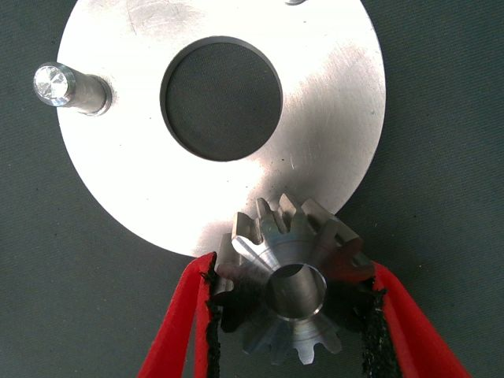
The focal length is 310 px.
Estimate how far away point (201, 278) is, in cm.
8.1
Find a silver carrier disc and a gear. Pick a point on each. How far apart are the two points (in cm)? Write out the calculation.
Silver carrier disc: pixel (177, 198), depth ~ 13.0 cm
Gear: pixel (282, 259), depth ~ 7.7 cm
Gap across the image ~ 4.2 cm
Depth gap = 13.0 - 7.7 = 5.3 cm
Distance = sqrt(gap across the image**2 + depth gap**2) = sqrt(4.2**2 + 5.3**2) = 6.8 cm
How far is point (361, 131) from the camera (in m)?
0.127
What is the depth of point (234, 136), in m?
0.132
